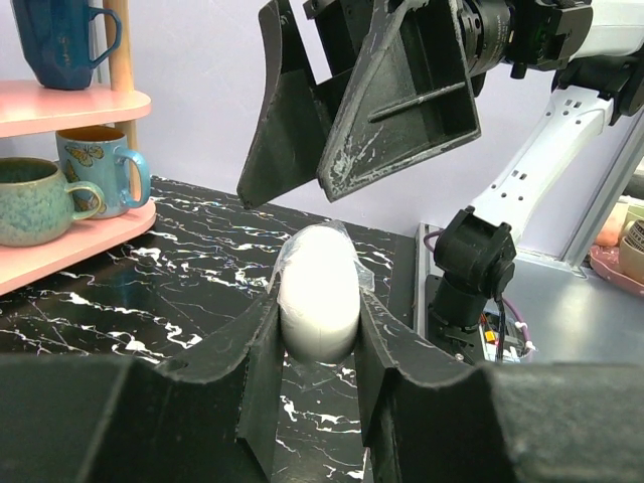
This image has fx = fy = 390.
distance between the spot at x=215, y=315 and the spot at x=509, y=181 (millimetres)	379
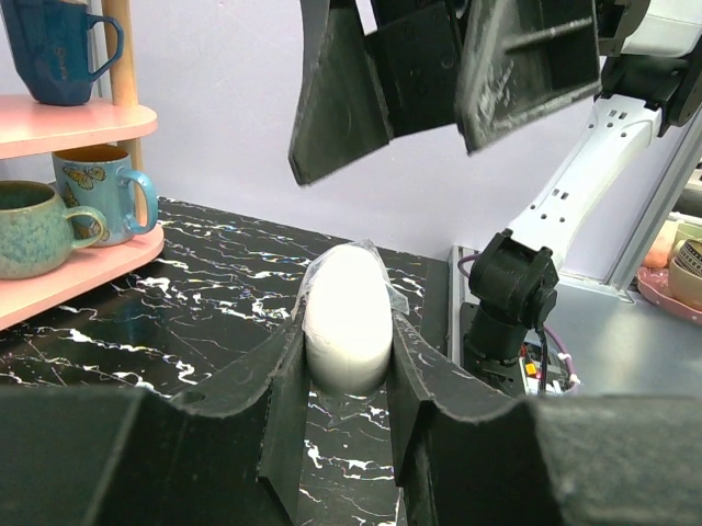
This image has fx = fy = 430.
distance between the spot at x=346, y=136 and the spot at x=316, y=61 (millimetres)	31
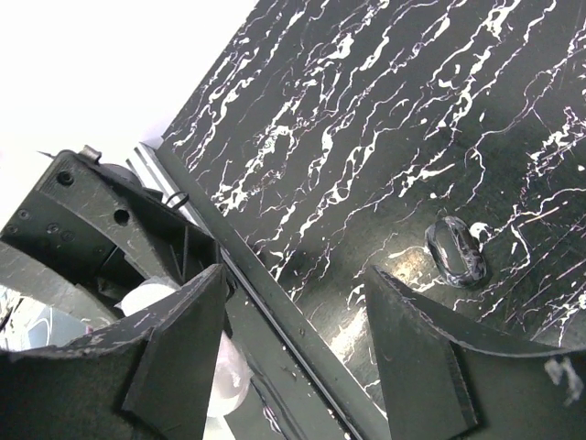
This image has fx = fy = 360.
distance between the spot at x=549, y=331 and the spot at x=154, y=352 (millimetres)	332
